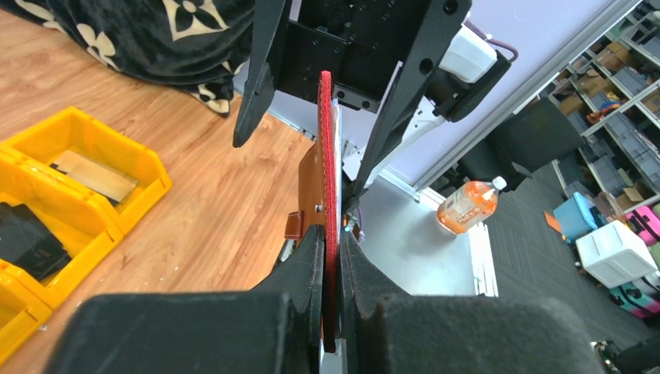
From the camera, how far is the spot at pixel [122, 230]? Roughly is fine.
Roughly 19 in.

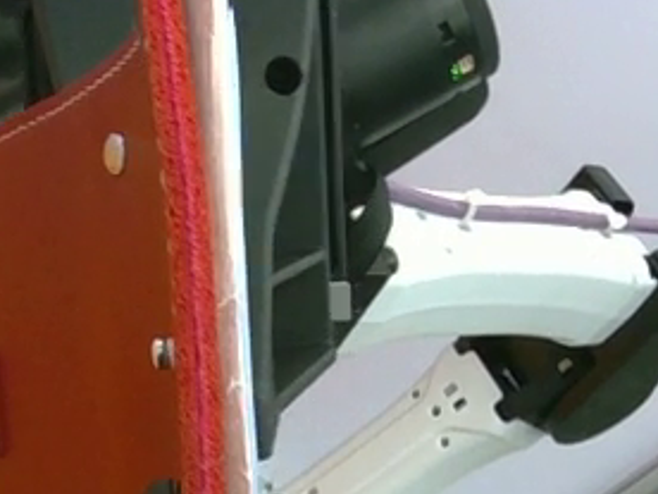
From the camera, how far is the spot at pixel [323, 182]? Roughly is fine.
Roughly 9 in.

